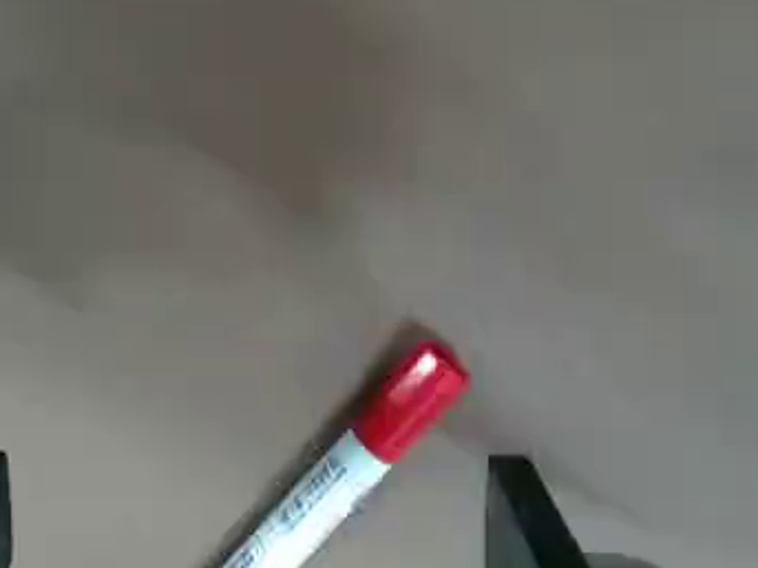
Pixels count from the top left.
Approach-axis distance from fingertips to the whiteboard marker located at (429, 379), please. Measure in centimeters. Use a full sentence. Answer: The axial distance from the jaws to the whiteboard marker located at (429, 379) is 6.3 cm.
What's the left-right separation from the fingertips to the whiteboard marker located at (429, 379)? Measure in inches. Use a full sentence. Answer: To be in line with the whiteboard marker located at (429, 379), the fingertips should slide 1.6 in right.
